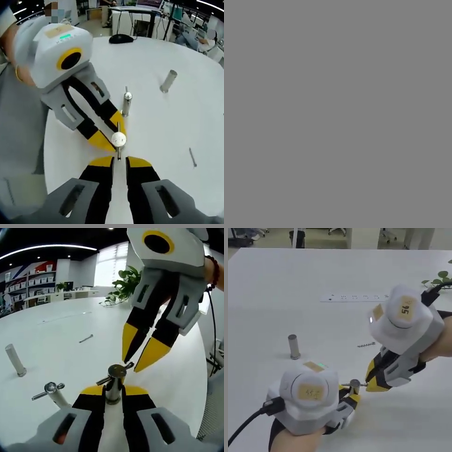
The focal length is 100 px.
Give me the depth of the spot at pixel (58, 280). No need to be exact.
The camera is 3714 mm from the spot at pixel (58, 280).

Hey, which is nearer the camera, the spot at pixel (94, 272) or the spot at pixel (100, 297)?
It's the spot at pixel (100, 297).

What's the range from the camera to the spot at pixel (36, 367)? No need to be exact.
I'd estimate 153 mm.

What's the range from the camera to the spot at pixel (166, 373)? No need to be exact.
The spot at pixel (166, 373) sits about 180 mm away.

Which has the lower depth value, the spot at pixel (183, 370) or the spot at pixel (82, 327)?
Going with the spot at pixel (183, 370).

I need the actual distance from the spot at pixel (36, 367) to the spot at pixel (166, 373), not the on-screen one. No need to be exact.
Straight line: 275 mm.

